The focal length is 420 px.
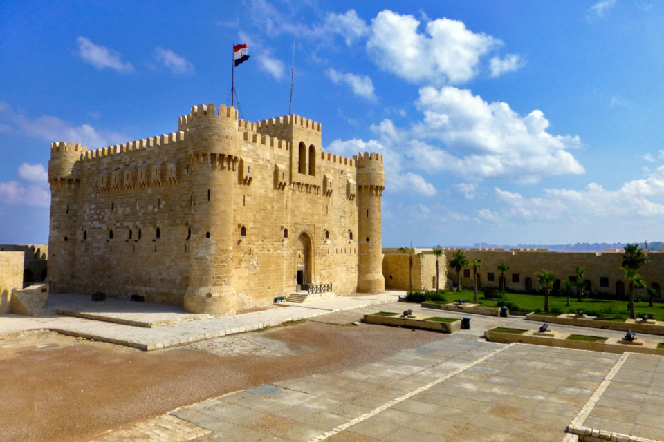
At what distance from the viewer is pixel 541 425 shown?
992 centimetres

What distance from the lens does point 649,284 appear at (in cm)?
3816

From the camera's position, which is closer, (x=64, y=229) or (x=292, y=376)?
(x=292, y=376)

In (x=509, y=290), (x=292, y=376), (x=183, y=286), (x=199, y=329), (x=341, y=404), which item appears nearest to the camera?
(x=341, y=404)

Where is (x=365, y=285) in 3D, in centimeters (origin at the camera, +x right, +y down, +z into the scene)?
(301, 580, 3762)

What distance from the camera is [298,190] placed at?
31531 millimetres

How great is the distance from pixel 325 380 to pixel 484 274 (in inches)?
1484

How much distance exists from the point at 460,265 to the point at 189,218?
24.9m

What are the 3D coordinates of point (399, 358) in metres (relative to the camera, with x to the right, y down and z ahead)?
(2.63, 5.36, 16.36)

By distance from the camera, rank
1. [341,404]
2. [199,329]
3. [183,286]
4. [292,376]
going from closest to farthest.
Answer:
1. [341,404]
2. [292,376]
3. [199,329]
4. [183,286]

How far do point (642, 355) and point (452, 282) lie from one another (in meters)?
32.0

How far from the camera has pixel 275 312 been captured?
25484 mm

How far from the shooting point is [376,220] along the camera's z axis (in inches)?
1512

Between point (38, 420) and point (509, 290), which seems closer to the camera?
point (38, 420)

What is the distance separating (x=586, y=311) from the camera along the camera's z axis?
87.0 ft

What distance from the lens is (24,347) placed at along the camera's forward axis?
17.7 m

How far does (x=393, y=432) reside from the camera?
9516 mm

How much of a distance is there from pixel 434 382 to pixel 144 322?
1458cm

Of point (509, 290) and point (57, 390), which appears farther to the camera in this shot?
point (509, 290)

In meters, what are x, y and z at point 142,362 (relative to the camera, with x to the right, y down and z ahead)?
(-6.87, 5.14, 15.17)

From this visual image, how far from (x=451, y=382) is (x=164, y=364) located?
9.90 metres

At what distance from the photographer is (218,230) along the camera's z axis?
958 inches

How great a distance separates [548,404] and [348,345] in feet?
28.7
